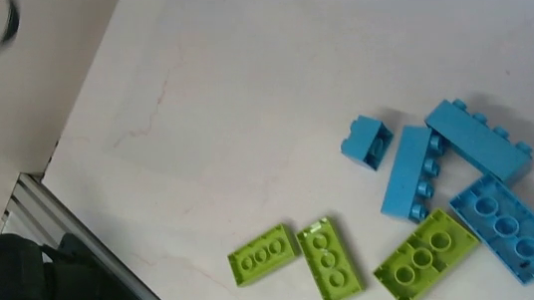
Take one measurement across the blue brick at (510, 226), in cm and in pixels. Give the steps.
Physical size ≈ 3.2 cm
Edges: (489, 247), (530, 209)
Size in pixels = √((530 − 489)² + (247 − 209)²) = 56 px
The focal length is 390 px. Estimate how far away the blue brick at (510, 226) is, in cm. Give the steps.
Distance from the camera = focal length × physical size / size in pixels = 390 × 3.2 / 56 = 22.3 cm
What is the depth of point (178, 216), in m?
0.428
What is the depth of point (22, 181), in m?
0.669
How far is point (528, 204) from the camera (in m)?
0.245
